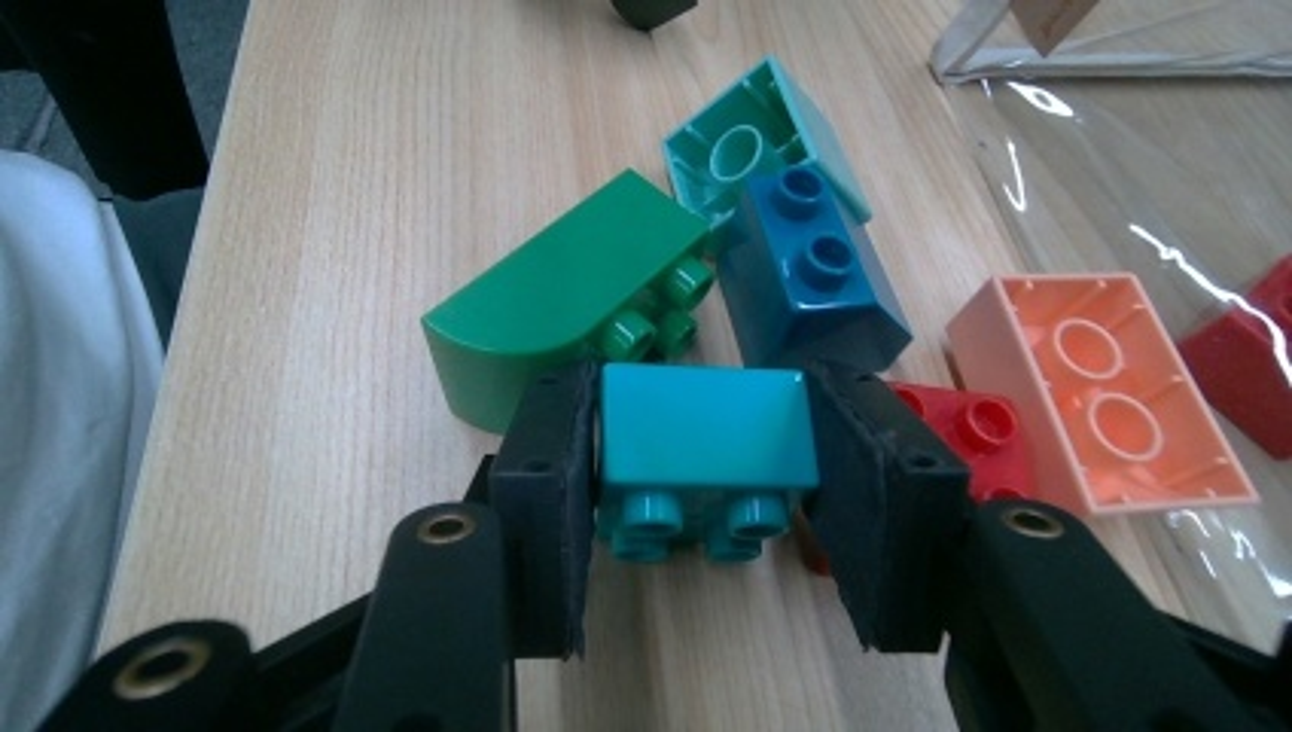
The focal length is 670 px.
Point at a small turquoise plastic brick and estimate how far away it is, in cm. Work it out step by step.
Position in the image: (705, 428)
Endpoints: (602, 461), (816, 466)
Apparent span = √((816 - 602)² + (466 - 461)²) = 214 px
Actual span ≈ 2.7 cm
Distance from the camera = focal length · actual span / apparent span = 670 · 2.7 / 214 = 8.5 cm
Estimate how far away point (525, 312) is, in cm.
10.4
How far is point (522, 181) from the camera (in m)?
0.157
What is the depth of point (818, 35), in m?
0.200
